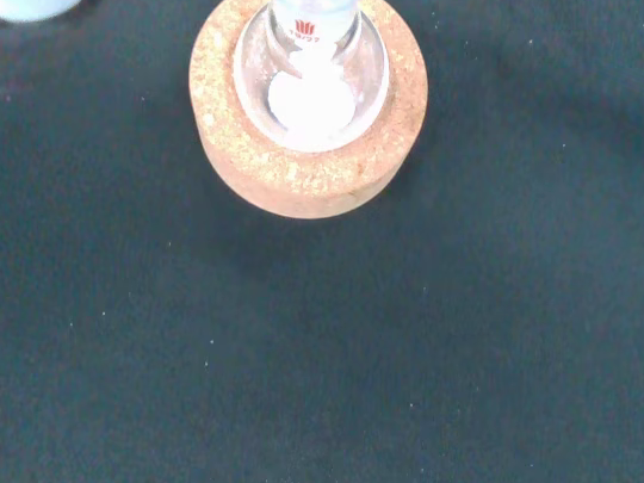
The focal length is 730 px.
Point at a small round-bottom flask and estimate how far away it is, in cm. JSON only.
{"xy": [310, 72], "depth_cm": 21.2}
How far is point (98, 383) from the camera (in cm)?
24.2
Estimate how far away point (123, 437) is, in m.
0.240
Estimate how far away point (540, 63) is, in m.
0.285
